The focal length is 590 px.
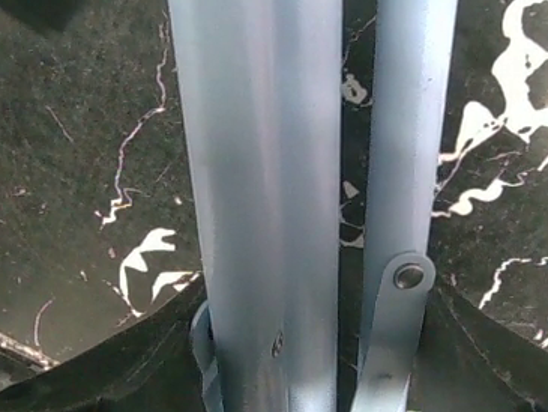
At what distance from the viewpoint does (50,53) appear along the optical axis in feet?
0.464

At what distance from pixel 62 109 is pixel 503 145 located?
10.5 centimetres

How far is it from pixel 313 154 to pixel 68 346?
0.472ft

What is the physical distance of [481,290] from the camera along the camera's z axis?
0.147 meters

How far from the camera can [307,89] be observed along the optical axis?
0.095 metres

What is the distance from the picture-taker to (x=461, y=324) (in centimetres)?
10.2

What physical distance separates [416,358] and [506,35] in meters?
0.074

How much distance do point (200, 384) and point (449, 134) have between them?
73 millimetres

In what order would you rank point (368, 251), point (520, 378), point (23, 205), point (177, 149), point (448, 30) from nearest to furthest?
1. point (520, 378)
2. point (448, 30)
3. point (368, 251)
4. point (177, 149)
5. point (23, 205)

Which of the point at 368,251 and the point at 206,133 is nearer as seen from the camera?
the point at 206,133

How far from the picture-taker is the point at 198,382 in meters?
0.112

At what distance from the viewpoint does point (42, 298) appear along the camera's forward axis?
19.7 cm

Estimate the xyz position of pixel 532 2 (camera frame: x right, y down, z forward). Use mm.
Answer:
(48, -38, 106)

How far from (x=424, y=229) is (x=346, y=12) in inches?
1.82

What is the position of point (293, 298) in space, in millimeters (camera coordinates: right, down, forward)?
(4, 18, 115)

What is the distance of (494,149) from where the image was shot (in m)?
0.125

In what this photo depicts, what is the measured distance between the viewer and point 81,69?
0.466 ft

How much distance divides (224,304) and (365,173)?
0.156 feet

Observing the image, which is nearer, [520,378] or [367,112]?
[520,378]

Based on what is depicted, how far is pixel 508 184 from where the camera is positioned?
5.05 inches

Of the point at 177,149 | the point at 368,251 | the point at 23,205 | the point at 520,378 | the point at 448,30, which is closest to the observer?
the point at 520,378

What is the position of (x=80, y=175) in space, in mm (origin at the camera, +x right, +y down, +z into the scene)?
(-51, -8, 161)

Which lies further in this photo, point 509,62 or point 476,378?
point 509,62
